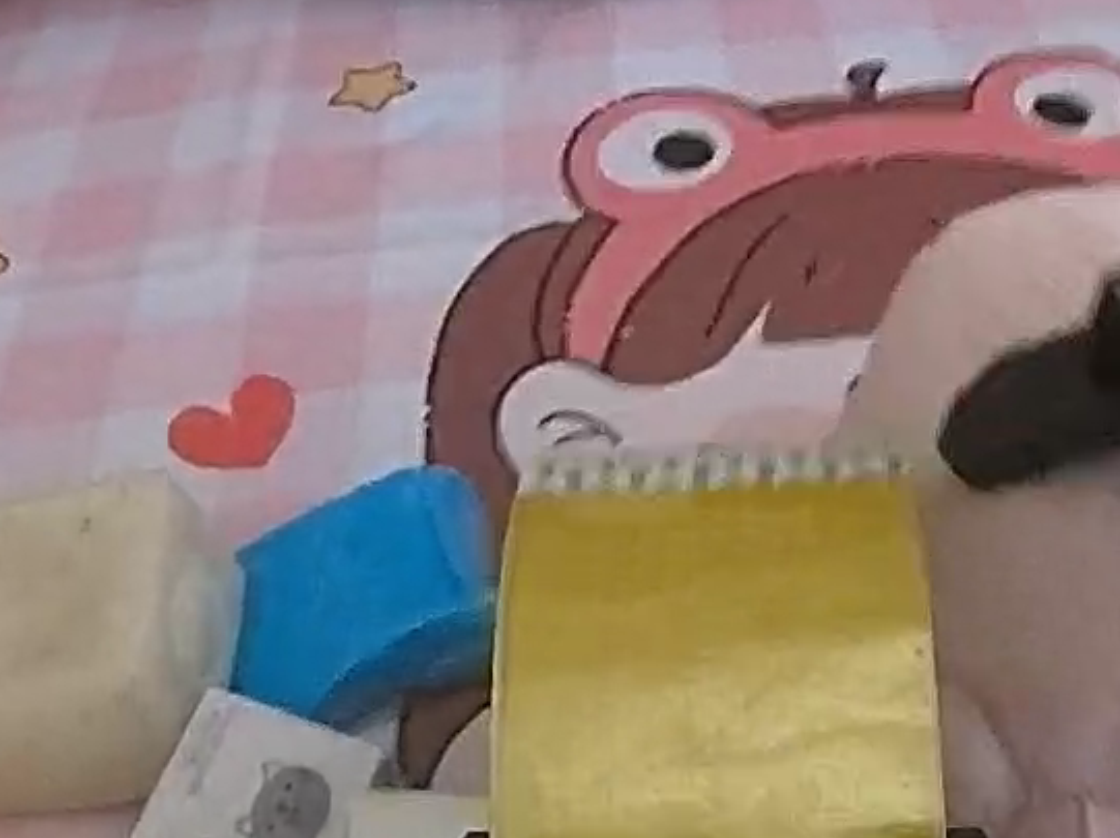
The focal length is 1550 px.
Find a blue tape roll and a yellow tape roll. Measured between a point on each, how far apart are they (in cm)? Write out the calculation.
Blue tape roll: pixel (369, 590), depth ≈ 23.4 cm
Yellow tape roll: pixel (721, 787), depth ≈ 13.1 cm
Offset across the image ≈ 5.6 cm
Depth offset = 23.4 - 13.1 = 10.3 cm
Total distance = √(offset across the image² + depth offset²) = √(5.6² + 10.3²) = 11.7 cm
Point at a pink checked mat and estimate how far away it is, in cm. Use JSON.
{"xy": [69, 187], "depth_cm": 33.1}
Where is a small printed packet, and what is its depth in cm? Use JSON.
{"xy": [234, 828], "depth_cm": 20.1}
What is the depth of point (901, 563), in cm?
14.3
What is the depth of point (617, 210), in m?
0.318
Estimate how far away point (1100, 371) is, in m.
0.157
